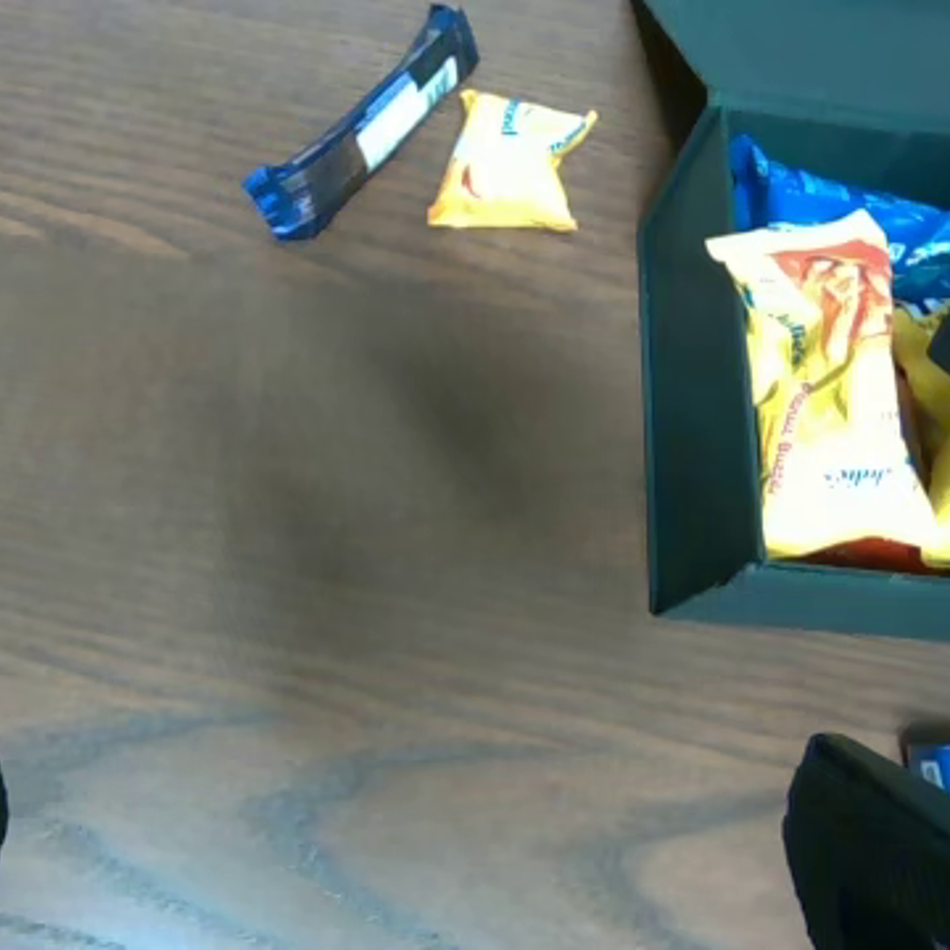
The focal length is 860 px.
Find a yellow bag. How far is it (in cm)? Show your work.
Pixel: (814, 273)
Endpoints: (795, 231), (850, 541)
Span in pixels = sqrt((850 - 795)^2 + (541 - 231)^2) = 315 px
True span ≈ 10.9 cm
Distance from the camera = focal length * true span / span in pixels = 860 * 10.9 / 315 = 29.8 cm
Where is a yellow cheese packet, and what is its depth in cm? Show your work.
Pixel: (502, 193)
Endpoints: (501, 226), (522, 104)
Span in pixels = sqrt((522 - 501)^2 + (226 - 104)^2) = 124 px
True span ≈ 5.4 cm
Distance from the camera = focal length * true span / span in pixels = 860 * 5.4 / 124 = 37.5 cm
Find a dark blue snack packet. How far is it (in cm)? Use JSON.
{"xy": [296, 188], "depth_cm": 35.5}
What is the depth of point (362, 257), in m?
0.37
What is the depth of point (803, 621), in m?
0.32
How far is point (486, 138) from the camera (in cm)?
37.1
